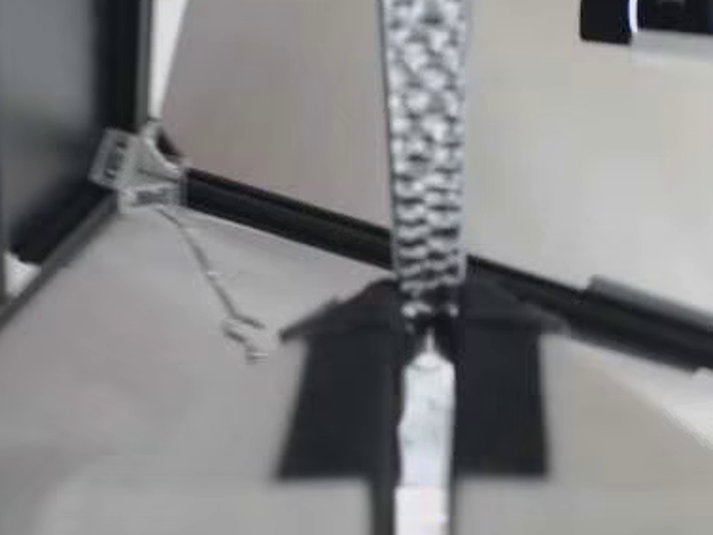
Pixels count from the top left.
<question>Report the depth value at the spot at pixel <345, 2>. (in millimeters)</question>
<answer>754</answer>
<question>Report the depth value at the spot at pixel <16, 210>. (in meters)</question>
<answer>0.68</answer>
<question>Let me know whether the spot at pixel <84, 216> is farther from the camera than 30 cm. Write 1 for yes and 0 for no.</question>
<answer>1</answer>
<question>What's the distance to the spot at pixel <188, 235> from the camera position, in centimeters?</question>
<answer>77</answer>
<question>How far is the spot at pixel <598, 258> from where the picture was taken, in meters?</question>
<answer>0.75</answer>
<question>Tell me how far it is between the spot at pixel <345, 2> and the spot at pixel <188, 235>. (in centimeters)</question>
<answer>17</answer>
